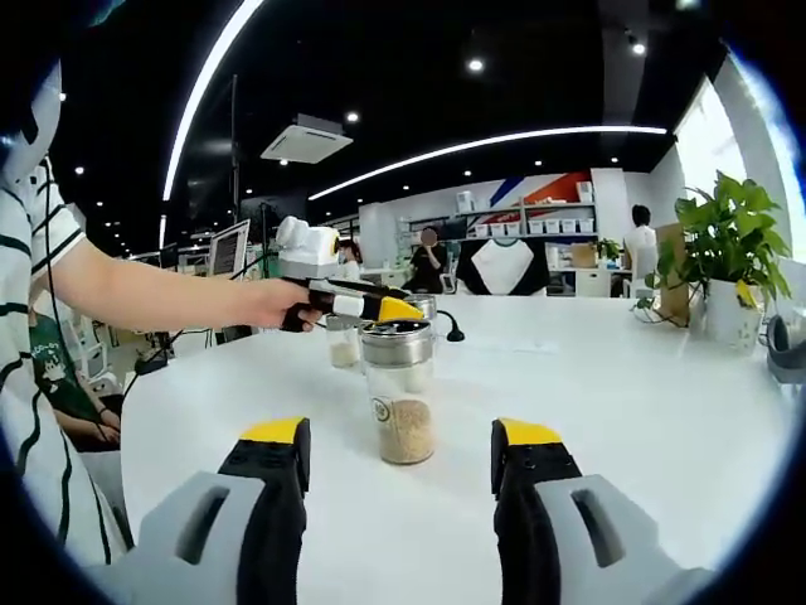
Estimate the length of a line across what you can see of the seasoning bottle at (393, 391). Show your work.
Real size ≈ 4.4 cm
Opposite edges: (370, 392), (428, 391)
Size in the image = √((428 - 370)² + (392 - 391)²) = 58 px
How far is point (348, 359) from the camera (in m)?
0.439
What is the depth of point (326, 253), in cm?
30.5
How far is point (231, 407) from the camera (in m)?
0.293
